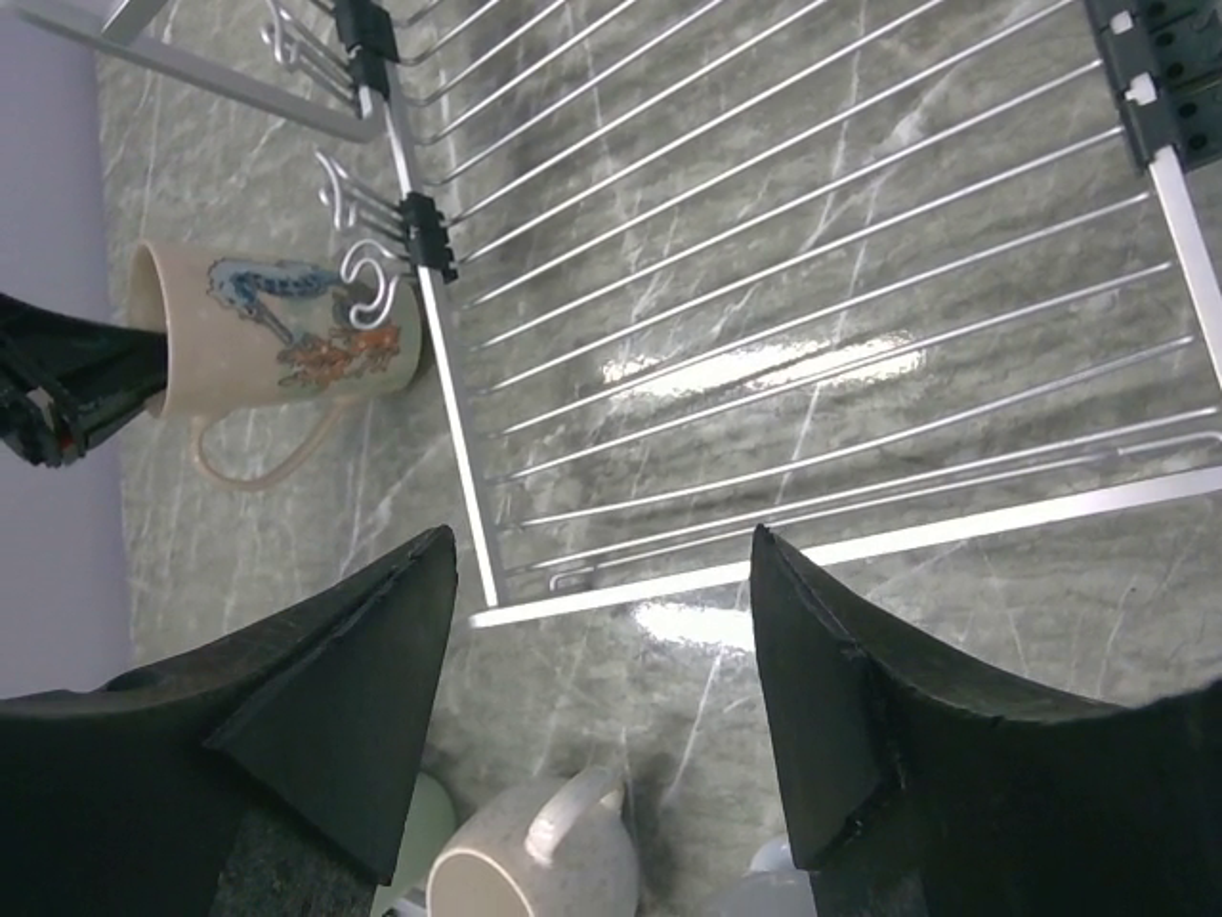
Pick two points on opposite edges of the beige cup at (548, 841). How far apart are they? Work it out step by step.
Real span: about 9.3 cm
Edges: (447, 841), (632, 841)
Span in the image = 632 - 447 = 185 px
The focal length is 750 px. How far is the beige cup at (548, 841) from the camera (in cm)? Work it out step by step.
Distance = focal length * real span / span in the image = 750 * 9.3 / 185 = 37.7 cm
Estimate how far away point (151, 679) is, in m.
0.077
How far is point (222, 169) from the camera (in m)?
0.597
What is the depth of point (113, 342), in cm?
39.7
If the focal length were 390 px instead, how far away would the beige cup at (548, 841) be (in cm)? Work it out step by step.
Distance = focal length * real span / span in the image = 390 * 9.3 / 185 = 19.6 cm
